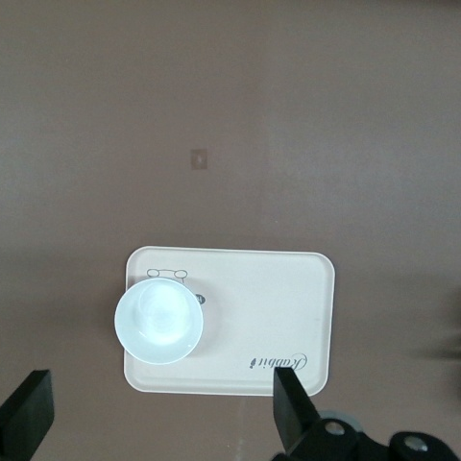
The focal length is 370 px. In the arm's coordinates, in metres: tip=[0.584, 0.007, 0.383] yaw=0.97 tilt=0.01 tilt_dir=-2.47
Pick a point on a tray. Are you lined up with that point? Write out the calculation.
Tray: at (267, 300)
Spot straight below the gripper: (184, 254)
Error right in the image ~ 0.121 m
Error up in the image ~ -0.071 m
Image right, in the arm's axes = (cos(yaw), sin(yaw)) = (cos(0.97), sin(0.97)) = (0.565, 0.825)
Image up, in the arm's axes = (-sin(yaw), cos(yaw)) = (-0.825, 0.565)
Move = error right * image right + error up * image up = 0.121 * (0.565, 0.825) + (-0.071) * (-0.825, 0.565) = (0.127, 0.060) m
Target = tip + move = (0.584, 0.007) + (0.127, 0.060) = (0.711, 0.067) m
Length of the move = sqrt(0.127**2 + 0.060**2) = 0.140 m
Lined up (within 0.02 m)? 0.140 >= 0.02, so no
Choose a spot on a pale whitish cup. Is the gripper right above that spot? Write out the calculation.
Pale whitish cup: at (158, 314)
Spot straight below the gripper: (184, 254)
Error right in the image ~ -0.039 m
Error up in the image ~ -0.084 m
Image right, in the arm's axes = (cos(yaw), sin(yaw)) = (cos(0.97), sin(0.97)) = (0.565, 0.825)
Image up, in the arm's axes = (-sin(yaw), cos(yaw)) = (-0.825, 0.565)
Move = error right * image right + error up * image up = -0.039 * (0.565, 0.825) + (-0.084) * (-0.825, 0.565) = (0.047, -0.080) m
Target = tip + move = (0.584, 0.007) + (0.047, -0.080) = (0.631, -0.073) m
Length of the move = sqrt(0.047**2 + (-0.080)**2) = 0.093 m
Lined up (within 0.02 m)? 0.093 >= 0.02, so no
